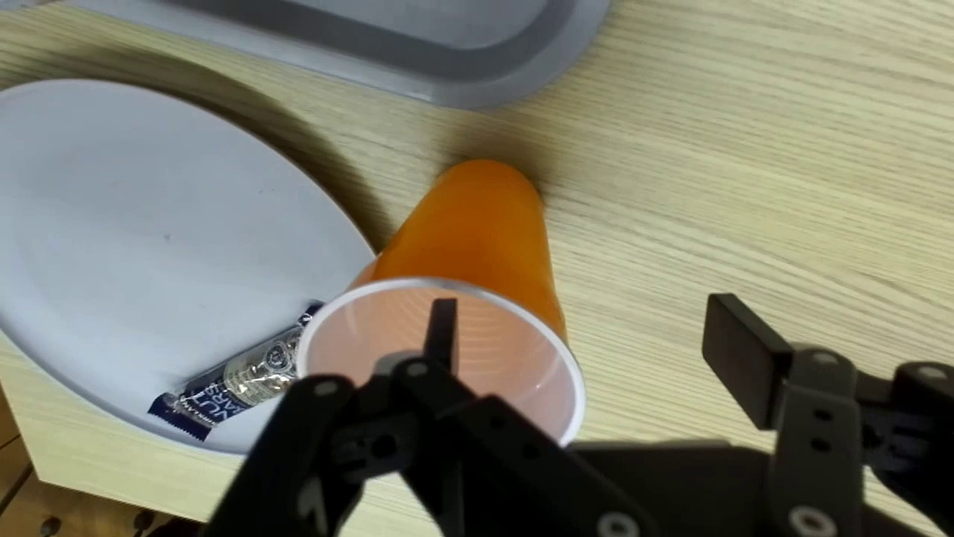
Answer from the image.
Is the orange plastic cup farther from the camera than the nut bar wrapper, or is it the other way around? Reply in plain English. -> That's the nut bar wrapper.
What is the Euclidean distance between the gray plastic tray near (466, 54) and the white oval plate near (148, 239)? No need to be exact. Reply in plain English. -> They're about 0.21 m apart.
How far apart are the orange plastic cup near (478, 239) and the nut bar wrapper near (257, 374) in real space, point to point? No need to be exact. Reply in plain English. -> roughly 0.21 m
